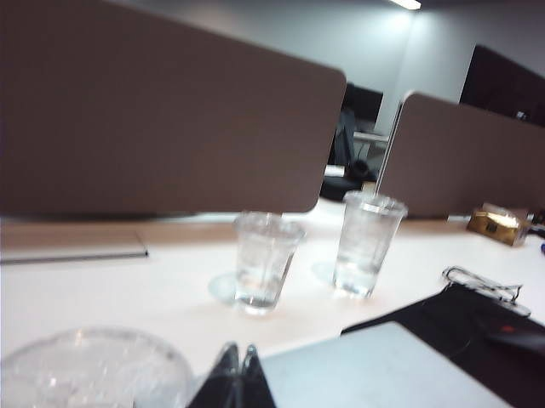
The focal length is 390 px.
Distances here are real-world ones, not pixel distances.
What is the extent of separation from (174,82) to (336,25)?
3708mm

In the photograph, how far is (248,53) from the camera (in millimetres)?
701

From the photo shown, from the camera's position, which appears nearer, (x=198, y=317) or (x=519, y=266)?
(x=198, y=317)

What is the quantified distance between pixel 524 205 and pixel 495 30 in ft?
9.067

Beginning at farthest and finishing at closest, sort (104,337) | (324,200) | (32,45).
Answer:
1. (324,200)
2. (32,45)
3. (104,337)

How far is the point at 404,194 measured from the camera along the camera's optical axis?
42.82 inches

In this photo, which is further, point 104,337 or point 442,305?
point 442,305

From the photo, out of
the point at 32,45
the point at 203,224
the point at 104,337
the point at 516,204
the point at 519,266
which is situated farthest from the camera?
the point at 516,204

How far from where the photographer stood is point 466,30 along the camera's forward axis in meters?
3.721

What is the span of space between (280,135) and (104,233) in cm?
38.4

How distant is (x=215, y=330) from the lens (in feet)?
1.480

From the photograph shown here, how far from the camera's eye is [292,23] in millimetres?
3712

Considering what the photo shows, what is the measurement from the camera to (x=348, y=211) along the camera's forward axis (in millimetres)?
580

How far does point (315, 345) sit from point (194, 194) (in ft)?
1.438

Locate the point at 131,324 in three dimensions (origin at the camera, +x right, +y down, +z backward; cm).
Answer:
(-16.5, 13.3, -43.3)

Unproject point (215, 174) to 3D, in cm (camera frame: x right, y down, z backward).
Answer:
(-12.8, -6.0, -76.5)

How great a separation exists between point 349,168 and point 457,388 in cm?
93.8

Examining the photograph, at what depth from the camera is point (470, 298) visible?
672mm

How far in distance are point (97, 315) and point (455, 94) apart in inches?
158.90

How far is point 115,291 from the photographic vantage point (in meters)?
0.488

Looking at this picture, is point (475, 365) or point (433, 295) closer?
point (475, 365)

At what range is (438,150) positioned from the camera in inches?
42.68

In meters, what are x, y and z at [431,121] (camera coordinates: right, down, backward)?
(0.398, -0.221, -1.020)
